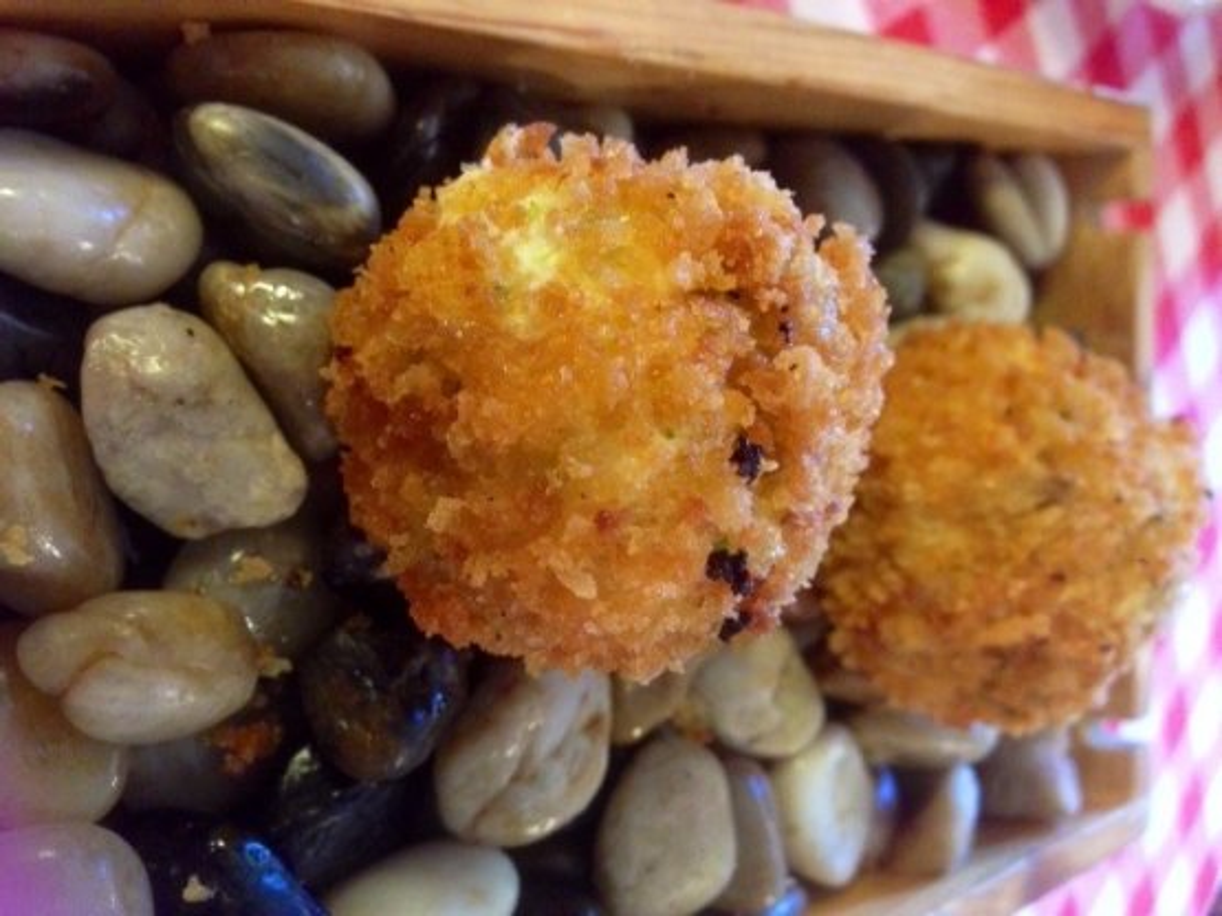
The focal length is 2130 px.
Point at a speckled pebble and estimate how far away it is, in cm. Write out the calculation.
Pixel: (183, 426)
Endpoints: (97, 320), (265, 525)
Apparent span = sqrt((265 - 97)^2 + (525 - 320)^2) = 265 px
True span: about 2.6 cm
Depth = focal length * true span / apparent span = 2130 * 2.6 / 265 = 20.9 cm
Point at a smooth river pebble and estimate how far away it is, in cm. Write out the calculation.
Pixel: (142, 663)
Endpoints: (20, 661), (256, 670)
Apparent span = sqrt((256 - 20)^2 + (670 - 661)^2) = 236 px
True span: about 2.3 cm
Depth = focal length * true span / apparent span = 2130 * 2.3 / 236 = 20.8 cm
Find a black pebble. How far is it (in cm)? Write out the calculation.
Pixel: (342, 820)
Endpoints: (258, 822), (437, 815)
Apparent span = sqrt((437 - 258)^2 + (822 - 815)^2) = 179 px
True span: about 1.9 cm
Depth = focal length * true span / apparent span = 2130 * 1.9 / 179 = 22.6 cm
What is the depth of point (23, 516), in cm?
20.4
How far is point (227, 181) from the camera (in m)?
0.217
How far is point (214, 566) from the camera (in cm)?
22.0
